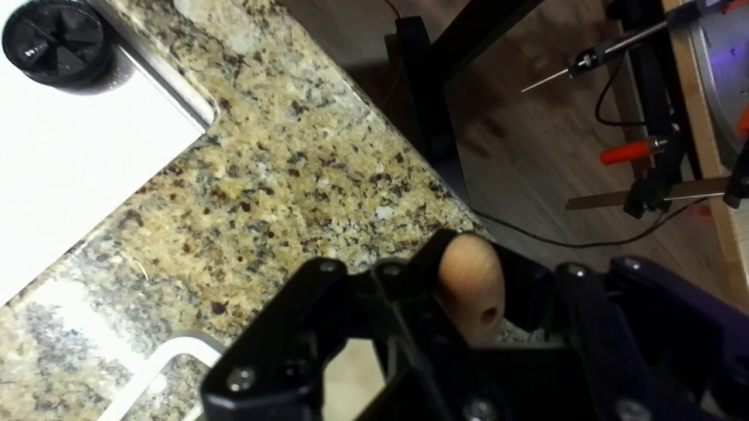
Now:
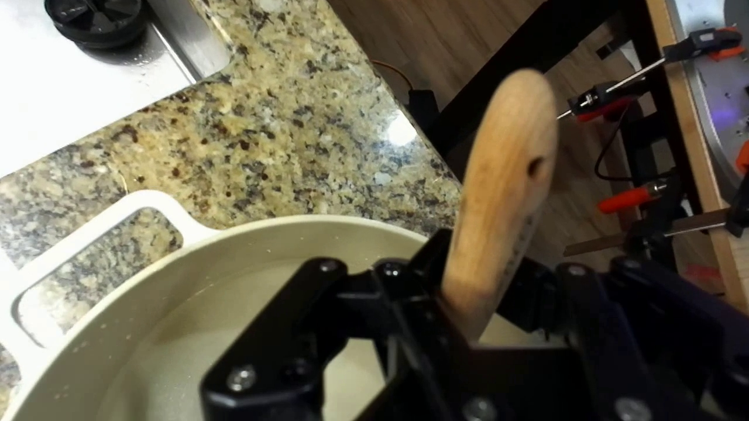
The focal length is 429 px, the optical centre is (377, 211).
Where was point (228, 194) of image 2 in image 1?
[240, 259]
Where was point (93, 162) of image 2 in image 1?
[108, 254]
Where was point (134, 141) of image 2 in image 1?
[140, 225]
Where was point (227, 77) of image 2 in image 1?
[215, 138]
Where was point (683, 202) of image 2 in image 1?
[683, 164]
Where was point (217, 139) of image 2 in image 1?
[218, 206]
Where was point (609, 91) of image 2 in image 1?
[608, 52]
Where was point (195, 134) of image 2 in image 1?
[196, 206]
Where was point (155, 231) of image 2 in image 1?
[181, 308]
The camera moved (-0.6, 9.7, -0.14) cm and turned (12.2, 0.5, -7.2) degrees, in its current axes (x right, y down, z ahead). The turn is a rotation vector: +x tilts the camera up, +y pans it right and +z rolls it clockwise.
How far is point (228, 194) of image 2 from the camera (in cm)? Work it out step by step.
Match in image 1: (240, 259)
Lens distortion: small
With the camera's turn undone = (240, 259) rotated by (-12.2, -0.5, 7.2) degrees = (219, 336)
Disparity in y = 336 - 194 = 142 px
Pixels from centre = 336 - 211 = 125 px
Depth = (focal length * move down - pixels from centre * move ahead) / disparity = (429 * 9.7 - 125 * (-0.14)) / 142 = (4161.3 - (-17.5)) / 142 = 4178.8 / 142 = 29.4 cm
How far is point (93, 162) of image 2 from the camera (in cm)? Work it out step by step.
Match in image 1: (108, 254)
Lens distortion: small
With the camera's turn undone = (108, 254) rotated by (-12.2, -0.5, 7.2) degrees = (83, 313)
Disparity in y = 313 - 162 = 151 px
Pixels from centre = 313 - 211 = 102 px
Depth = (focal length * move down - pixels from centre * move ahead) / disparity = (429 * 9.7 - 102 * (-0.14)) / 151 = (4161.3 - (-14.28)) / 151 = 4175.58 / 151 = 27.7 cm
